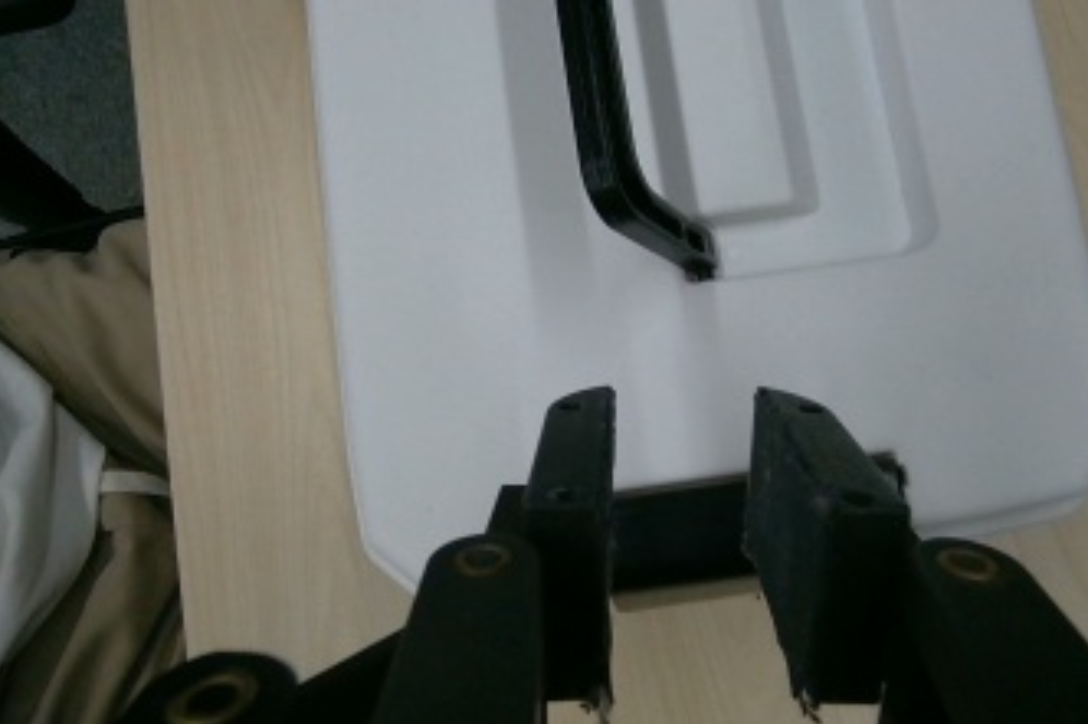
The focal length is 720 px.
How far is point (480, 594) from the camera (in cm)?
6.5
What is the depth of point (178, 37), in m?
0.338
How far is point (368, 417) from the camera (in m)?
0.166
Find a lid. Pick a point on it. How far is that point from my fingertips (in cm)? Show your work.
Where the fingertips would meet: at (668, 434), depth ≈ 11.2 cm
Lid: at (460, 247), depth ≈ 16.8 cm
Forward = object depth - fingertip depth = 16.8 - 11.2 = 5.6 cm
Right of the fingertips ≈ -4.5 cm
Down from the fingertips ≈ -4.1 cm
Straight-line distance = √(forward² + right² + down²) = √(5.6² + (-4.5)² + (-4.1)²) = 8.3 cm
